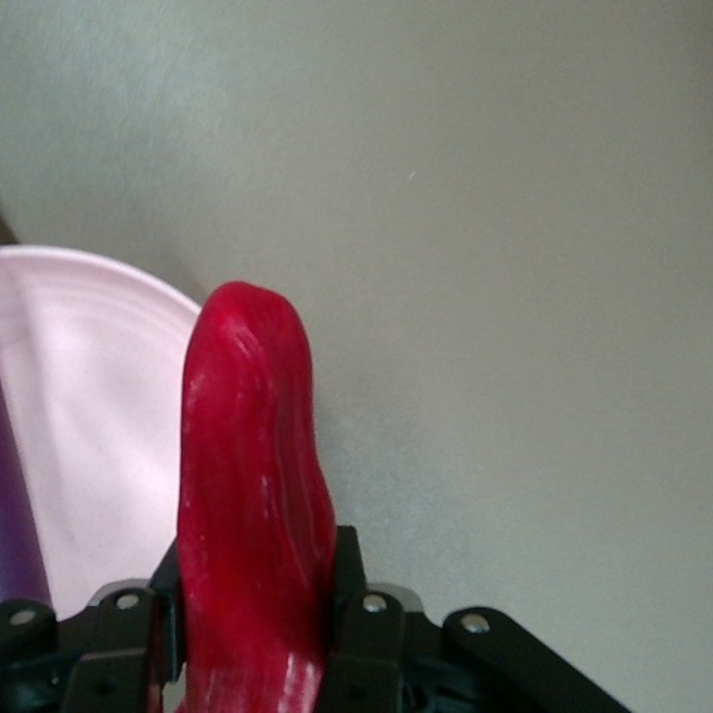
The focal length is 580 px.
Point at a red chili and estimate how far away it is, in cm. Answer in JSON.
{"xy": [257, 516], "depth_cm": 11.8}
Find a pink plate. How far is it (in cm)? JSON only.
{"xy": [88, 330], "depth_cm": 24.1}
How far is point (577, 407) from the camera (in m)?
0.29
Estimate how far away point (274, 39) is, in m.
0.24
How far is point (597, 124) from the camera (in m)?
0.27
